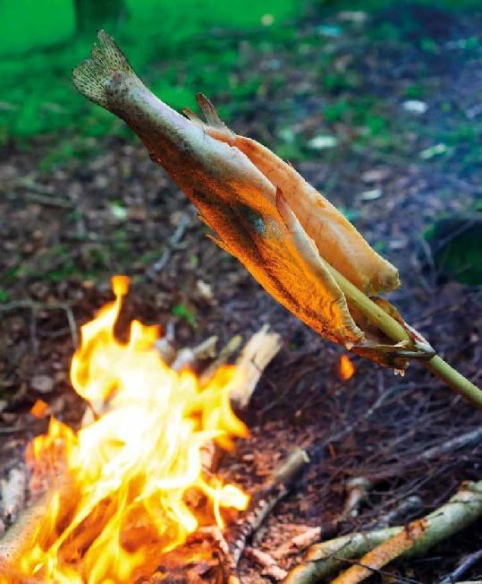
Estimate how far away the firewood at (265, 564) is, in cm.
235.0
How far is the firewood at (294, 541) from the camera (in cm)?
244.5
